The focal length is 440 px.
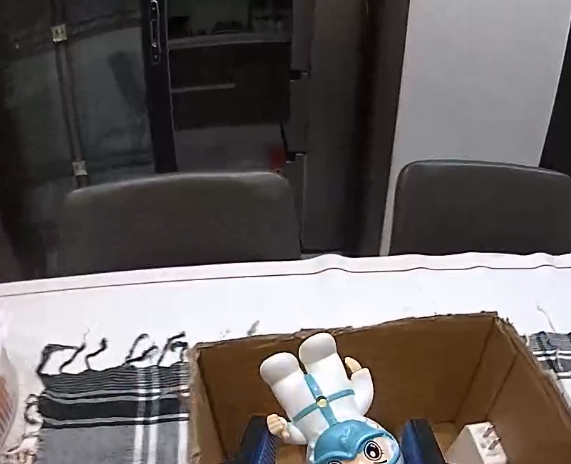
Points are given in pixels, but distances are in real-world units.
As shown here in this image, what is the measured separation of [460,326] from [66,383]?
42.0 centimetres

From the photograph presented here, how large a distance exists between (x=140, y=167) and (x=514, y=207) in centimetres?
126.6

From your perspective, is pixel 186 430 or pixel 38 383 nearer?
pixel 186 430

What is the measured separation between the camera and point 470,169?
682 mm

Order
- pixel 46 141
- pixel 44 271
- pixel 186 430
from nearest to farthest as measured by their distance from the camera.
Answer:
pixel 186 430 < pixel 46 141 < pixel 44 271

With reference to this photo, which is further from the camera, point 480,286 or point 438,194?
point 438,194

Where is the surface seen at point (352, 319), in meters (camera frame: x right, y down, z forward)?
(0.081, 0.106, 0.521)

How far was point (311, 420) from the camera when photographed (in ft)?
0.346

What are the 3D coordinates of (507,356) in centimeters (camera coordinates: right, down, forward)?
(16.6, 8.9, 28.8)

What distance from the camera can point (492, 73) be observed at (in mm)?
1287

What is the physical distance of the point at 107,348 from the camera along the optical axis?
484 mm

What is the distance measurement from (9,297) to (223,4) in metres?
3.185

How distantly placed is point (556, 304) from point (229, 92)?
2.996m

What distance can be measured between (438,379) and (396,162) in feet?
3.950

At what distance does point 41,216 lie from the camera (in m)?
1.581

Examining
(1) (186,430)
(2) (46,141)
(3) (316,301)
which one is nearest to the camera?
(1) (186,430)

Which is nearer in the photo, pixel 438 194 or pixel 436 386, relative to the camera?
pixel 436 386

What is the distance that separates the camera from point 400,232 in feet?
2.224

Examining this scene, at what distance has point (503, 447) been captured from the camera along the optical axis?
28.7cm

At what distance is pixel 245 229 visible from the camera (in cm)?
62.8

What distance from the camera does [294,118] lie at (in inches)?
63.90

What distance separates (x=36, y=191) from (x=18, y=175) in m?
0.101

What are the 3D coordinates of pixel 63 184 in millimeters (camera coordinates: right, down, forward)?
(-849, -213, 1528)
